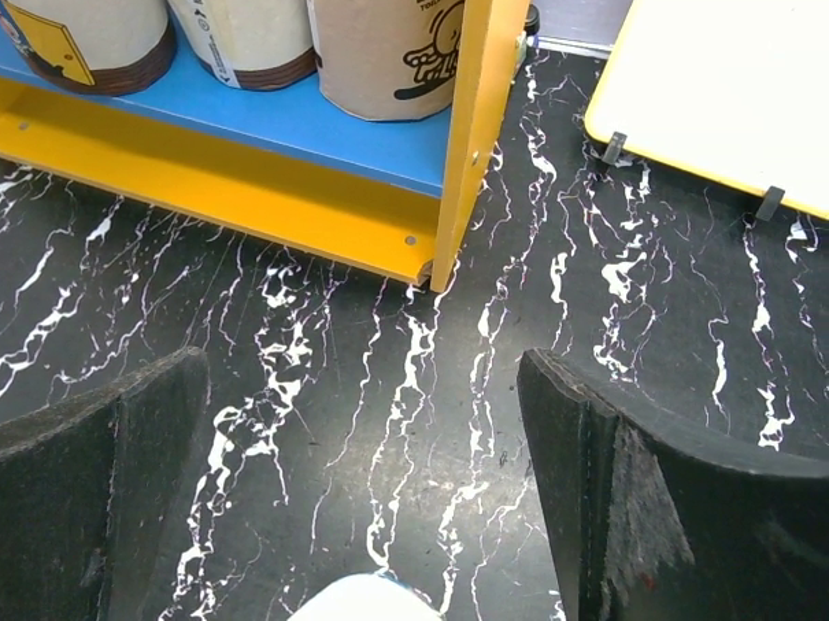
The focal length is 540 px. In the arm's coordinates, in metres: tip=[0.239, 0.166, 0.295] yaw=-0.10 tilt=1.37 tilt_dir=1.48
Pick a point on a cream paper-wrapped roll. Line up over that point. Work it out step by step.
Cream paper-wrapped roll: at (91, 25)
Where the gripper would land: (389, 497)
Gap right in the image ≈ -0.172 m
Gap up in the image ≈ 0.244 m
Image right, in the arm's axes = (cos(yaw), sin(yaw)) = (cos(-0.10), sin(-0.10)) = (0.995, -0.100)
Image up, in the arm's axes = (-sin(yaw), cos(yaw)) = (0.100, 0.995)
Move = gap right * image right + gap up * image up = -0.172 * (0.995, -0.100) + 0.244 * (0.100, 0.995) = (-0.147, 0.260) m
Goal = tip + move = (0.239, 0.166) + (-0.147, 0.260) = (0.092, 0.426) m
Length of the move = sqrt((-0.147)^2 + 0.260^2) = 0.299 m
Lined up already (within 0.02 m)? 0.299 >= 0.02, so no
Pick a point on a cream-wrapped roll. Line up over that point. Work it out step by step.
Cream-wrapped roll: at (385, 18)
Where the gripper would land: (389, 497)
Gap right in the image ≈ 0.007 m
Gap up in the image ≈ 0.218 m
Image right, in the arm's axes = (cos(yaw), sin(yaw)) = (cos(-0.10), sin(-0.10)) = (0.995, -0.100)
Image up, in the arm's axes = (-sin(yaw), cos(yaw)) = (0.100, 0.995)
Move = gap right * image right + gap up * image up = 0.007 * (0.995, -0.100) + 0.218 * (0.100, 0.995) = (0.029, 0.216) m
Goal = tip + move = (0.239, 0.166) + (0.029, 0.216) = (0.268, 0.382) m
Length of the move = sqrt(0.029^2 + 0.216^2) = 0.218 m
Lined up already (within 0.02 m)? 0.218 >= 0.02, so no
